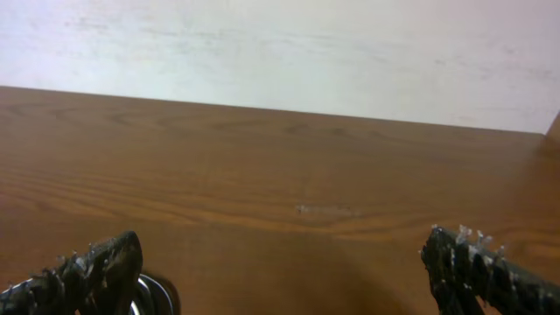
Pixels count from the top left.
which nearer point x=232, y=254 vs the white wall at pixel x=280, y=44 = point x=232, y=254
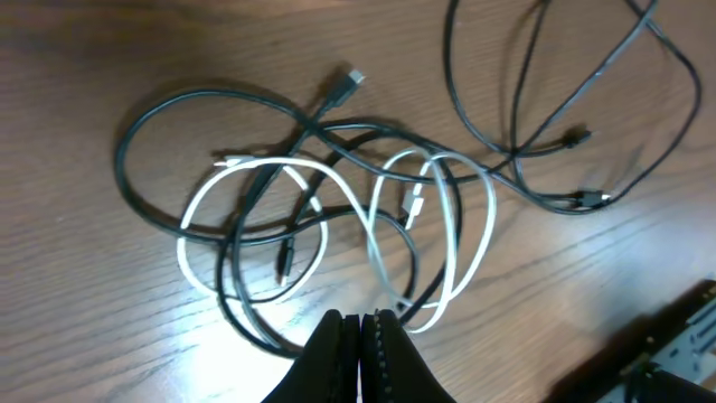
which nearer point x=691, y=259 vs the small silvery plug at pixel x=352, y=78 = small silvery plug at pixel x=352, y=78
